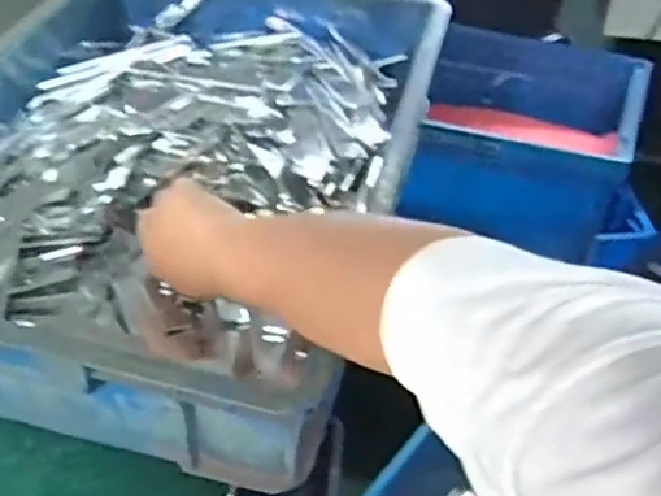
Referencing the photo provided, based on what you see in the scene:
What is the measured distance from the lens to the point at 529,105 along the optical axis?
1.565 metres

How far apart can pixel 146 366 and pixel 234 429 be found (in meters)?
0.080

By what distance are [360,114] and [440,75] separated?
878 mm

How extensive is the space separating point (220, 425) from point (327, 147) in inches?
13.90

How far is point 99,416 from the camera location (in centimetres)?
53.4

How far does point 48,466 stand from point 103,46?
1.637ft

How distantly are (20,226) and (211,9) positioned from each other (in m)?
0.409

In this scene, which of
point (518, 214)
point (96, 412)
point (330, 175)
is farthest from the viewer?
point (518, 214)

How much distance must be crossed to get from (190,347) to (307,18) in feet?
1.521

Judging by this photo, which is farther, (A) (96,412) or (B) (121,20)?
(B) (121,20)

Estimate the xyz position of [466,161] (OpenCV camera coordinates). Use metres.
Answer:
(0.236, -0.146, 1.336)

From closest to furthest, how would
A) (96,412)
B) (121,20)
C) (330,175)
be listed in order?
(96,412) < (330,175) < (121,20)

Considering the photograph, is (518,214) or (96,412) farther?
(518,214)

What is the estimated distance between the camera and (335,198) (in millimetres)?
723

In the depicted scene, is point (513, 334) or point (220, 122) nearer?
point (513, 334)

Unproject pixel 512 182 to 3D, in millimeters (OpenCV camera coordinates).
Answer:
(313, -109, 1326)

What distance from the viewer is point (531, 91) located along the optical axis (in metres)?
1.529

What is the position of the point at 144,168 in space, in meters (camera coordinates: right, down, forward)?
(-0.180, -0.075, 0.740)

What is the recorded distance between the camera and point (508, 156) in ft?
4.253

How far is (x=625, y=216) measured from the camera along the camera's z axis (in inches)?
59.05

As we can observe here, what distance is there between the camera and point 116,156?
29.06 inches

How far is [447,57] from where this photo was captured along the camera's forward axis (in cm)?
161.2

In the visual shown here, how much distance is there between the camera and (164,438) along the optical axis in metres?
0.536
